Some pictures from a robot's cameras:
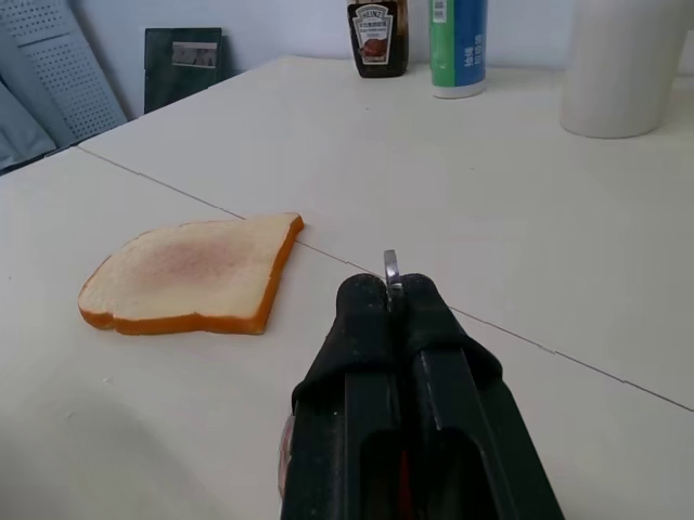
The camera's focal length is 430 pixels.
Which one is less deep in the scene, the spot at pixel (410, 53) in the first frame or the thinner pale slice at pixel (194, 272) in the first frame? The thinner pale slice at pixel (194, 272) in the first frame.
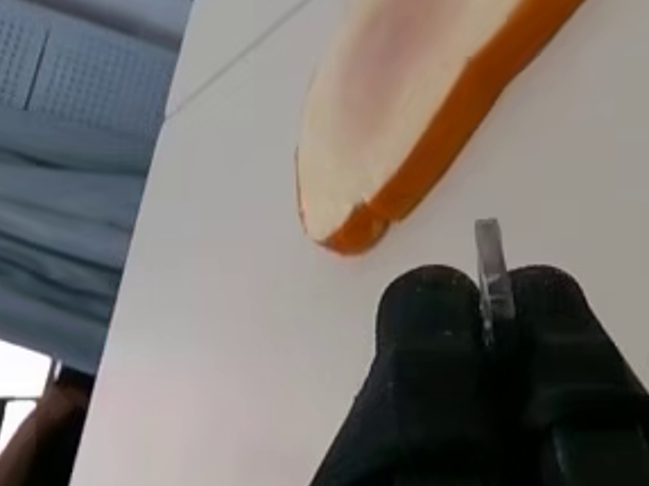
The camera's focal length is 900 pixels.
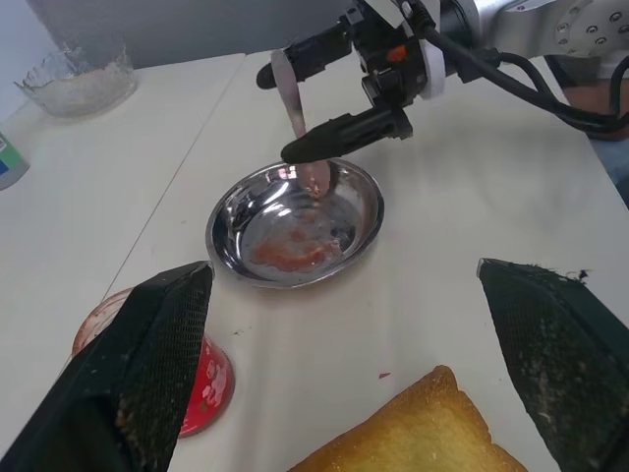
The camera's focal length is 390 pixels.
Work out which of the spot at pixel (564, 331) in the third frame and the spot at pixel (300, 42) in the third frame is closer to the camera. The spot at pixel (564, 331) in the third frame.
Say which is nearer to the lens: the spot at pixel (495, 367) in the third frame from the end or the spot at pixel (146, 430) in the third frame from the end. The spot at pixel (495, 367) in the third frame from the end.
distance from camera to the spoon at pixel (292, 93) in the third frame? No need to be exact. 275 mm.
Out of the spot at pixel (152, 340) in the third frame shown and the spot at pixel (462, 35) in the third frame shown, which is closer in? The spot at pixel (152, 340) in the third frame shown.
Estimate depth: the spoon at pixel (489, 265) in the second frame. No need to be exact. 97 mm.
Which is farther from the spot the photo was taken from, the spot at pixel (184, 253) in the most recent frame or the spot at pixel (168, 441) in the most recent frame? The spot at pixel (184, 253) in the most recent frame.
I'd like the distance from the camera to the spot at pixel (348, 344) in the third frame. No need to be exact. 246 mm.
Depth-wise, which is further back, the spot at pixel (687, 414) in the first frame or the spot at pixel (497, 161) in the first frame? The spot at pixel (497, 161) in the first frame.
